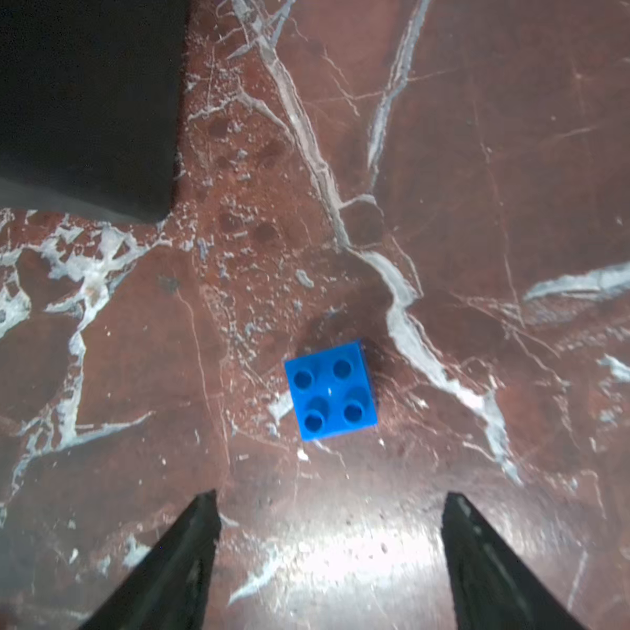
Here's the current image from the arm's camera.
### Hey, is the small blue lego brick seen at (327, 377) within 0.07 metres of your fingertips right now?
yes

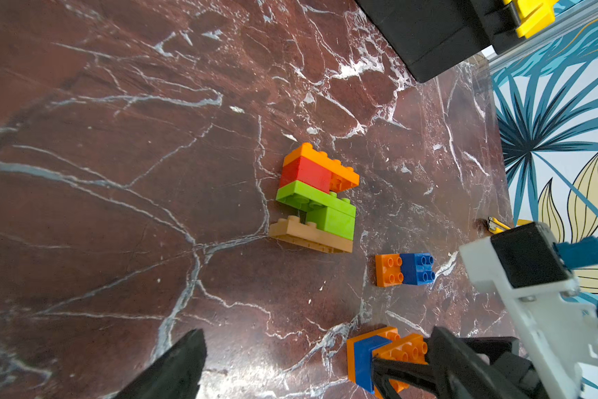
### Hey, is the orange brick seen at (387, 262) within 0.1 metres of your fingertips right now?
no

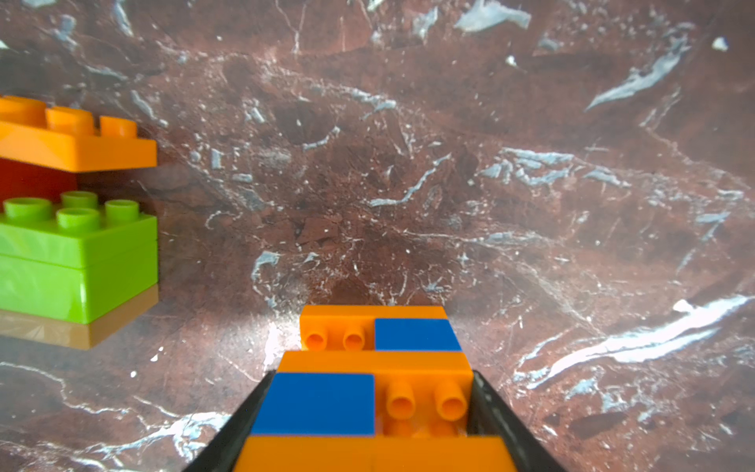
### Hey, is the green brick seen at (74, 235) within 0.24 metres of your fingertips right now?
yes

